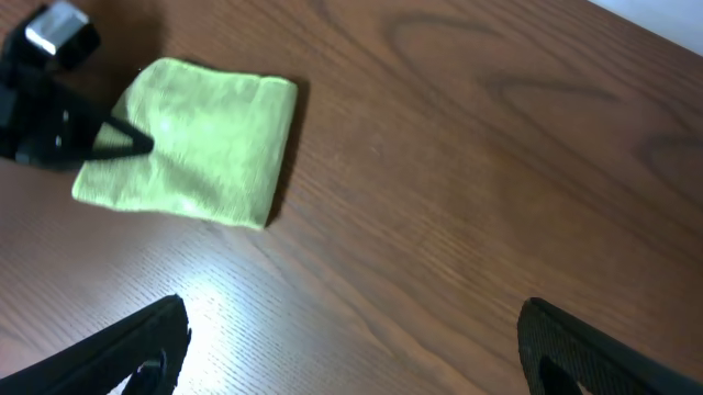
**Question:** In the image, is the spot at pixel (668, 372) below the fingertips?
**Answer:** yes

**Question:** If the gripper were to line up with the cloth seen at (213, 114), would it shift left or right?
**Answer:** left

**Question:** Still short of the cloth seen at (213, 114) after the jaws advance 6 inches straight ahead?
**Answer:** yes

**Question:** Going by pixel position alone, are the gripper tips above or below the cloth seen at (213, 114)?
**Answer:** below

